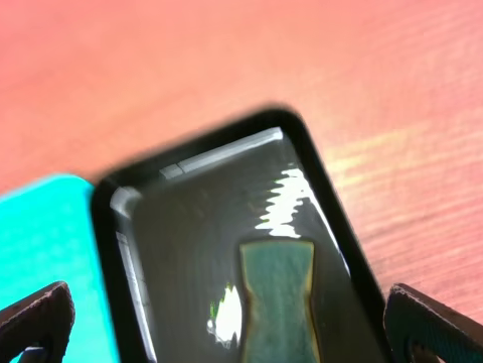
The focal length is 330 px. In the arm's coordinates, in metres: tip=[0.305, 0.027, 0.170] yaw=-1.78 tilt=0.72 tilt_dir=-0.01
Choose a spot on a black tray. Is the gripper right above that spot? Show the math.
Black tray: at (231, 191)
Going straight down, the gripper lands at: (267, 283)
Error right in the picture: about -0.030 m
Error up in the picture: about 0.079 m
Picture right, in the arm's axes = (cos(yaw), sin(yaw)) = (cos(-1.78), sin(-1.78)) = (-0.208, -0.978)
Picture up, in the arm's axes = (-sin(yaw), cos(yaw)) = (0.978, -0.208)
Move = error right * picture right + error up * picture up = -0.030 * (-0.208, -0.978) + 0.079 * (0.978, -0.208) = (0.084, 0.013) m
Goal = tip + move = (0.305, 0.027) + (0.084, 0.013) = (0.389, 0.040) m
Distance to move = sqrt(0.084^2 + 0.013^2) = 0.085 m
Lined up (within 0.02 m)? 0.085 >= 0.02, so no
